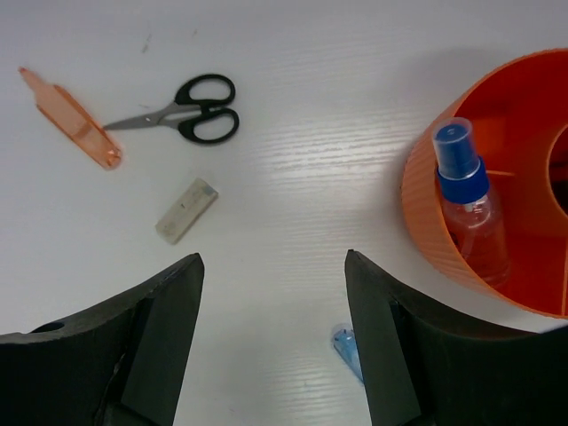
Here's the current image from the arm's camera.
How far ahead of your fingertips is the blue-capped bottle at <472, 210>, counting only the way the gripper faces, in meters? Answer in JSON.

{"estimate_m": 0.036}

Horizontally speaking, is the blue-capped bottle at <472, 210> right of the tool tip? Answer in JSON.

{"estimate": true}

